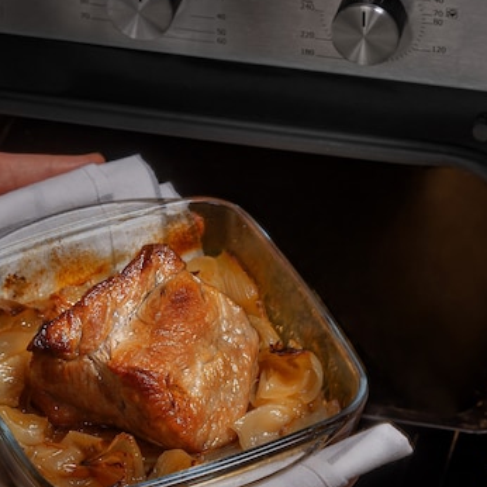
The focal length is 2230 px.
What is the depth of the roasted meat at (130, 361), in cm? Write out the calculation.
Edges: (29, 348), (260, 348)
Actual span ≈ 13.6 cm
Span in the image = 260 − 29 = 231 px
Distance from the camera = focal length × actual span / span in the image = 2230 × 13.6 / 231 = 131.3 cm
